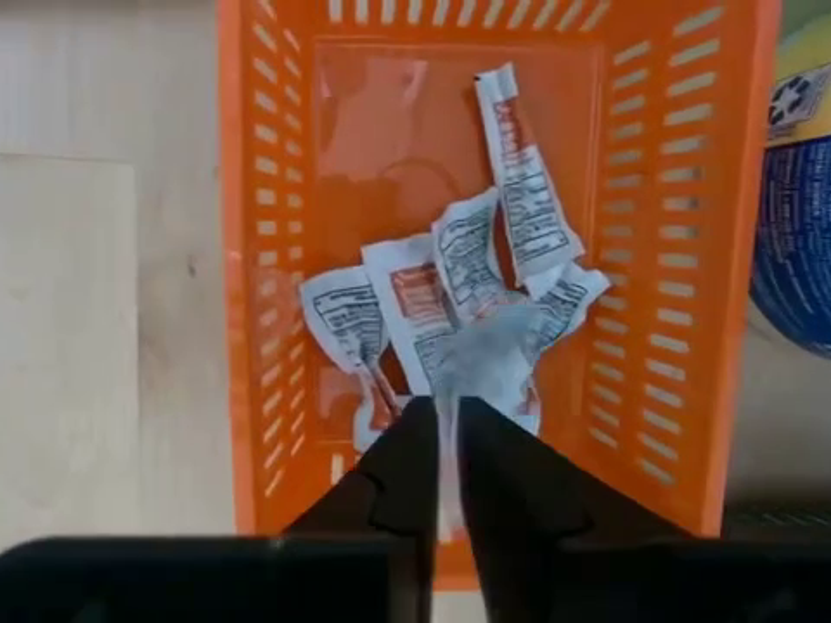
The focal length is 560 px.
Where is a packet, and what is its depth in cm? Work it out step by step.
Pixel: (547, 244)
Endpoints: (505, 66), (554, 284)
Apparent size = √((554 - 505)² + (284 - 66)²) = 223 px
True size ≈ 6.3 cm
Depth = focal length · true size / apparent size = 560 · 6.3 / 223 = 15.8 cm
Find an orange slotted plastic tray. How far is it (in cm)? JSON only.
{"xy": [350, 115], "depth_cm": 16.1}
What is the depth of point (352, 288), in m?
0.160
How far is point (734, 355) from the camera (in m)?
0.123
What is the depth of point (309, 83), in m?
0.157
